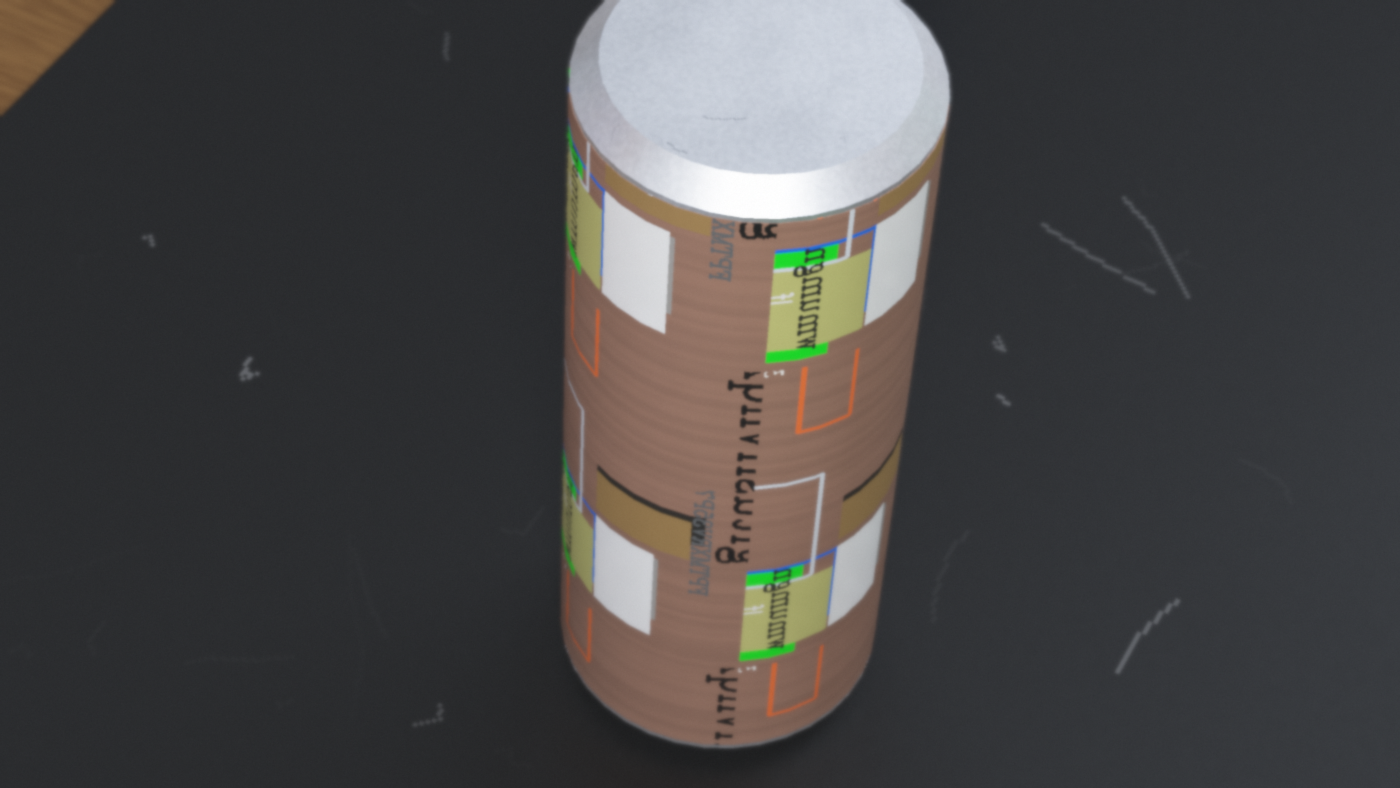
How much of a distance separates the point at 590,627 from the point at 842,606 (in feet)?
0.137

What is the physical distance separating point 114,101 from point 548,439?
0.119 metres

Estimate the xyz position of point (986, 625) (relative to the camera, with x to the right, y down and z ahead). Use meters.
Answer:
(0.049, 0.040, 0.546)

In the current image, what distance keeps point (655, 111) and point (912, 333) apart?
0.060 meters

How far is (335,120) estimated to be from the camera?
61.8 centimetres

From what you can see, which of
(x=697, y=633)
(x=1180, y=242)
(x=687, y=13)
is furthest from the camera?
(x=1180, y=242)

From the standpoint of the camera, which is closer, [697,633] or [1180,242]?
[697,633]

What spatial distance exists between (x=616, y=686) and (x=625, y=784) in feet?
0.054

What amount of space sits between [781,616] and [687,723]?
3.2 cm

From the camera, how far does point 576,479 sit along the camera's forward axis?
0.494m

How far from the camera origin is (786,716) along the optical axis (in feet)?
1.703

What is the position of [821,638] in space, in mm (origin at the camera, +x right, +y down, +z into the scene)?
(19, 39, 507)

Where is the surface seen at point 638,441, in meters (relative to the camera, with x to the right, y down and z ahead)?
(-0.009, 0.007, 0.469)

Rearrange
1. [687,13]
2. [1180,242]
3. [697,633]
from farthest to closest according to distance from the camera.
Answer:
[1180,242], [697,633], [687,13]

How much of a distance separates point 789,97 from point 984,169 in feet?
0.610

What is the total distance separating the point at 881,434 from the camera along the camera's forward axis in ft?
1.567

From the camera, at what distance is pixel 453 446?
22.30 inches

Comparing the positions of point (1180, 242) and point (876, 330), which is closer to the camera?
point (876, 330)

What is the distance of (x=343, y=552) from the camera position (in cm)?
55.0

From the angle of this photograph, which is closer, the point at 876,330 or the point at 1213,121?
the point at 876,330

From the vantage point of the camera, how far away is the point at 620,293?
0.449 meters

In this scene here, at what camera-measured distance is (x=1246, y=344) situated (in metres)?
0.590

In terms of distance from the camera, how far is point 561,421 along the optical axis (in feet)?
1.874
